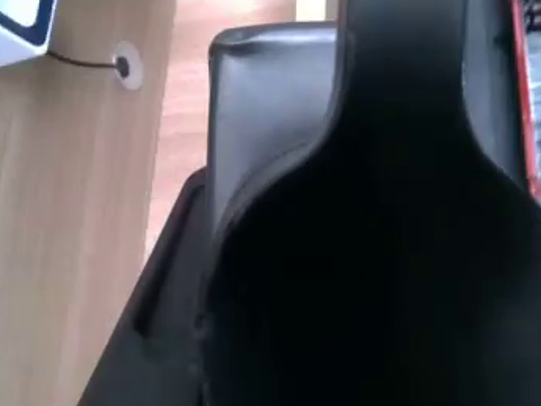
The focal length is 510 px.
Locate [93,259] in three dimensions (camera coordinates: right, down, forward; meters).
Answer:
(-0.184, 0.059, 0.531)

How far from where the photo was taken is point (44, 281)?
0.466 meters

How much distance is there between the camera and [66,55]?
0.512m

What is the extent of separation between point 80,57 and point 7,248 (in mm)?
217

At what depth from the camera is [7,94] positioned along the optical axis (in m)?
0.438

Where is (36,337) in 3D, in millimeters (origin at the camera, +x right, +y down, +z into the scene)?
(-208, 121, 452)

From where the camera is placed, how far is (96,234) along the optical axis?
1.758ft

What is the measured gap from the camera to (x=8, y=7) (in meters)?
0.368

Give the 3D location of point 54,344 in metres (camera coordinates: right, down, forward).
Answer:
(-0.201, 0.131, 0.472)

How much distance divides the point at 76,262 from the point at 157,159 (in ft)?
0.634

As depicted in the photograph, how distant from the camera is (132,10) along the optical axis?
62.6cm

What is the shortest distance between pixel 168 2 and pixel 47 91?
0.290 metres

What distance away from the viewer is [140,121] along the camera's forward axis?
2.060 ft

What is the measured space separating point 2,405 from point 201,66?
0.451 metres

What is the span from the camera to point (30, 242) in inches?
17.85

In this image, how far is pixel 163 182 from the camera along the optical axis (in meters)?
0.639

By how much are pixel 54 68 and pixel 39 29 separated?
0.110m

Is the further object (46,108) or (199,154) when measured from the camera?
(199,154)

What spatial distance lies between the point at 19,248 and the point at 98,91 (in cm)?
19.8

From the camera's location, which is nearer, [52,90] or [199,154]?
[52,90]
